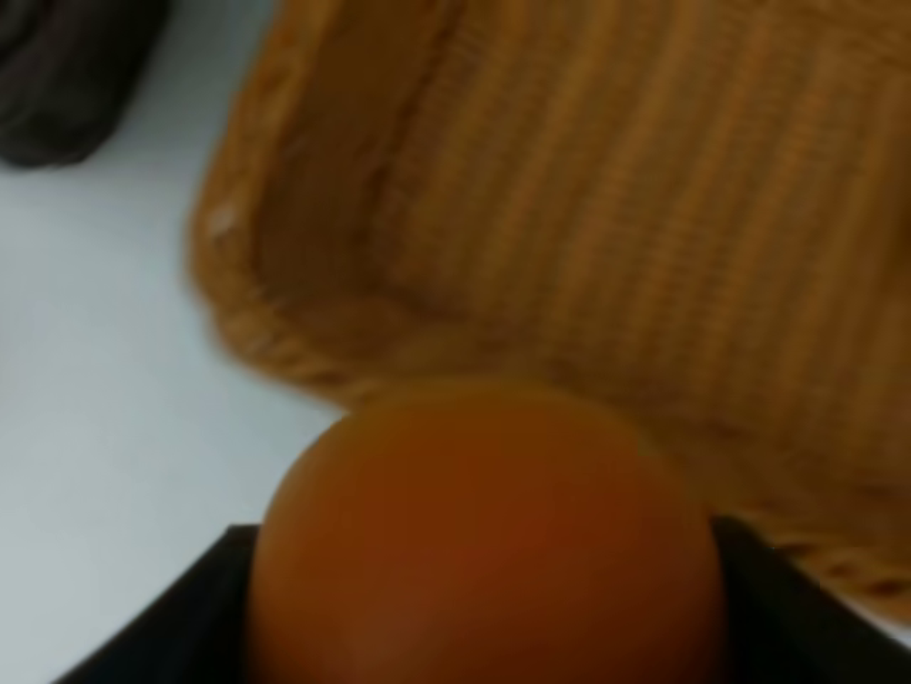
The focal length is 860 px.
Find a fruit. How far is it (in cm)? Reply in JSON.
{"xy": [473, 533], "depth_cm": 8.6}
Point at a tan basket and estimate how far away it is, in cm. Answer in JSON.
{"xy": [631, 203], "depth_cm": 26.6}
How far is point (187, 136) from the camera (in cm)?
27.8
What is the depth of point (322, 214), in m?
0.24
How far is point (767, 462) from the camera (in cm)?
25.1
